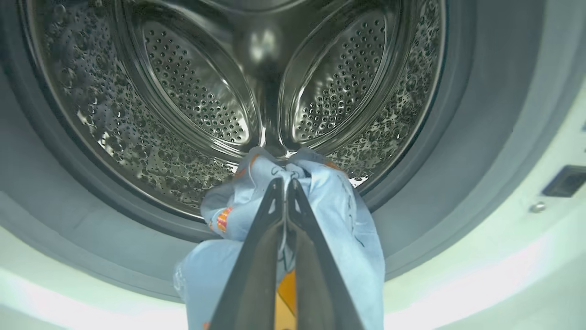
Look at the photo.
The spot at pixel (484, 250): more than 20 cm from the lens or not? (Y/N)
N
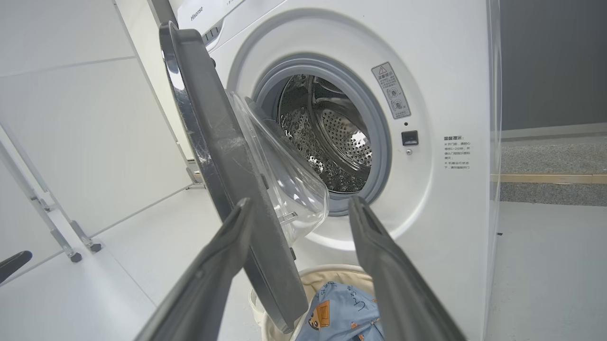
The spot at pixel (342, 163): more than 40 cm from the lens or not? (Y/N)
Y
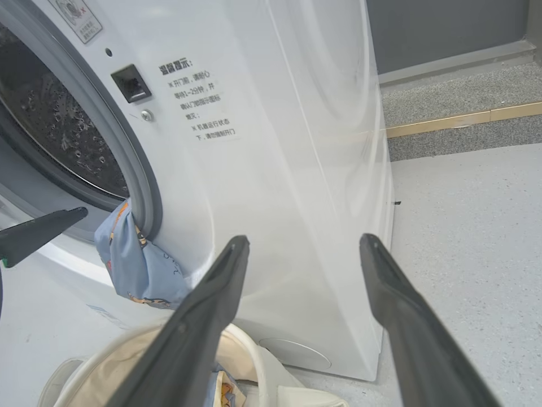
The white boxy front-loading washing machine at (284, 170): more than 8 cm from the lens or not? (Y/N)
Y
